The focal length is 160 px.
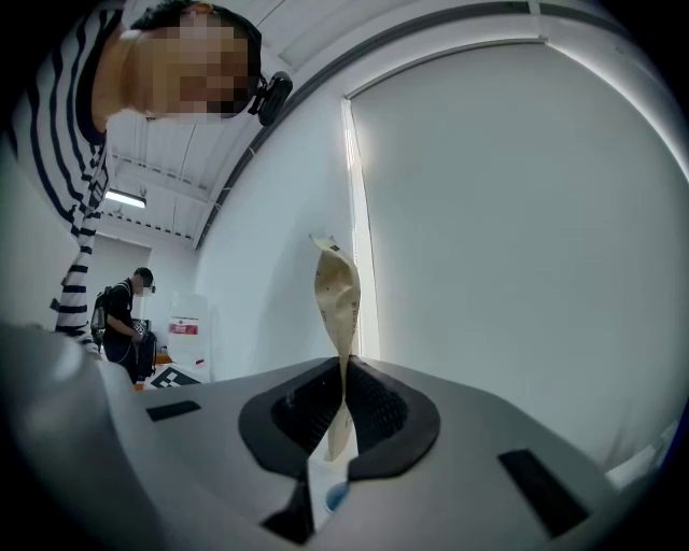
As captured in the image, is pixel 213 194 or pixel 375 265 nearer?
pixel 375 265

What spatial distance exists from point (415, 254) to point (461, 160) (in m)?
0.31

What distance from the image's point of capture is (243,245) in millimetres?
692

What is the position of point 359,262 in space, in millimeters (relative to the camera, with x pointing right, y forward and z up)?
(30, 425, 38)

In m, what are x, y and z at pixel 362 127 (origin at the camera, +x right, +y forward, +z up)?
(0.070, 0.611, 0.713)

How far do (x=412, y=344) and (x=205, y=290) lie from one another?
1.65 meters

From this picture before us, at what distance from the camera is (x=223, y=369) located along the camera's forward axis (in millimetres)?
597

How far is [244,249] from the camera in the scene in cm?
67.4

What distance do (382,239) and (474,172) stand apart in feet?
1.02

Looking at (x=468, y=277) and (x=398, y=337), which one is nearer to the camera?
(x=468, y=277)

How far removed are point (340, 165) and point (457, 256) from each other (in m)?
0.47

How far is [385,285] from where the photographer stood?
40.2cm

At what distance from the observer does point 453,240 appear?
32.6 centimetres

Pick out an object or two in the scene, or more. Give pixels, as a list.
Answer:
- bag [335, 291]

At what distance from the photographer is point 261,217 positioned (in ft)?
2.11

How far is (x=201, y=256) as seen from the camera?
5.964 feet

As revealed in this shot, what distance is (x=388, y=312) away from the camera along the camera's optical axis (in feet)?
1.26

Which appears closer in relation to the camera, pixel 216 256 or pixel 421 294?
pixel 421 294
